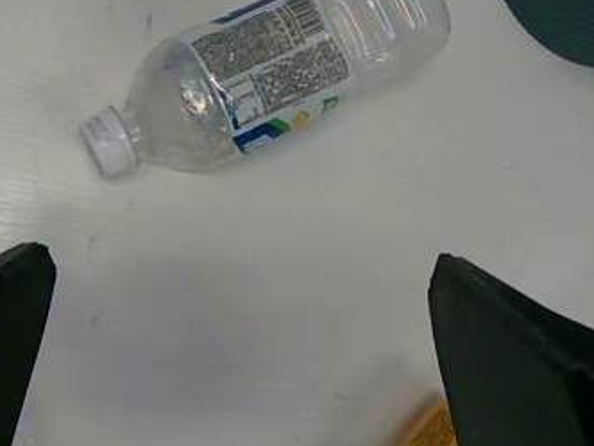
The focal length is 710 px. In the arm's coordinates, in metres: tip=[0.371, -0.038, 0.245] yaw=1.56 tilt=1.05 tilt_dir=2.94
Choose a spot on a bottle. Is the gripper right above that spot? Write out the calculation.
Bottle: at (249, 77)
Going straight down, the gripper lands at: (115, 273)
Offset right in the picture ≈ 0.050 m
Offset up in the picture ≈ 0.089 m
Picture right, in the arm's axes = (cos(yaw), sin(yaw)) = (cos(1.56), sin(1.56)) = (0.011, 1.000)
Picture up, in the arm's axes = (-sin(yaw), cos(yaw)) = (-1.000, 0.011)
Move = offset right × picture right + offset up × picture up = 0.050 × (0.011, 1.000) + 0.089 × (-1.000, 0.011) = (-0.088, 0.051) m
Target = tip + move = (0.371, -0.038) + (-0.088, 0.051) = (0.283, 0.013) m
Length of the move = √((-0.088)² + 0.051²) = 0.102 m
Lined up (within 0.02 m)? 0.102 ≥ 0.02, so no
